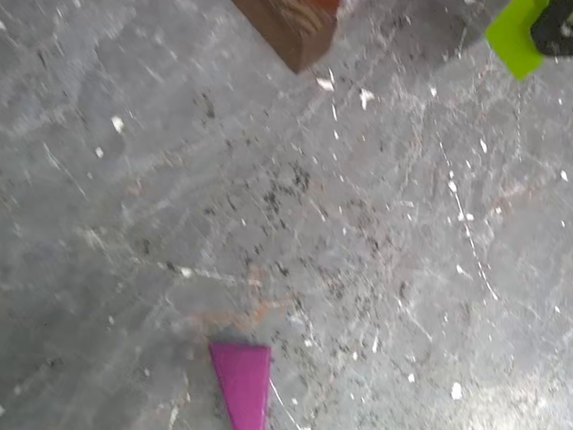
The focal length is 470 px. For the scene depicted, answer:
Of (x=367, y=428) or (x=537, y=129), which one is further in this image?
(x=537, y=129)

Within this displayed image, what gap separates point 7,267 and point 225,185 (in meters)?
0.099

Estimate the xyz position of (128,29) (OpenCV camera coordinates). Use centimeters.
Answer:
(-7.7, -8.8, 27.8)

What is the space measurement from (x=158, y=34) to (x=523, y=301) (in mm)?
247

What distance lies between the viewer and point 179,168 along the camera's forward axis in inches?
10.19

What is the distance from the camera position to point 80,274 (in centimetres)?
23.9

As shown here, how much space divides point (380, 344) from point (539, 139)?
0.170m

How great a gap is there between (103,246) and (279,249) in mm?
80

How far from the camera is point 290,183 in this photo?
0.263 meters

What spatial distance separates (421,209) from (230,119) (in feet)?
0.376

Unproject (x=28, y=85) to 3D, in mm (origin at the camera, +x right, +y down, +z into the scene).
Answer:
(-117, -56, 264)

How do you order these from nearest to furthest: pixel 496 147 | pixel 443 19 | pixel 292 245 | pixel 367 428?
pixel 367 428 < pixel 292 245 < pixel 496 147 < pixel 443 19

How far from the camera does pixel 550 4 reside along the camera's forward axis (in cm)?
19.0

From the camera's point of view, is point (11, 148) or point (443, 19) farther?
point (443, 19)

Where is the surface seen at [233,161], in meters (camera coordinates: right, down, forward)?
(-0.024, -0.025, 0.263)

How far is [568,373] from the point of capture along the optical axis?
24.4 cm

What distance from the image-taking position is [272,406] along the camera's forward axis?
22.8cm

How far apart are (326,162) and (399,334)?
0.322ft

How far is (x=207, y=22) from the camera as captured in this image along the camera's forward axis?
28.5 cm

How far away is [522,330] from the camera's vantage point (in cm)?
25.0

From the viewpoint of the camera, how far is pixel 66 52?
0.888 ft

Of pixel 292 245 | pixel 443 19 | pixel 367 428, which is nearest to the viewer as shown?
pixel 367 428

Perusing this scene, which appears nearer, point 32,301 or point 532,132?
point 32,301
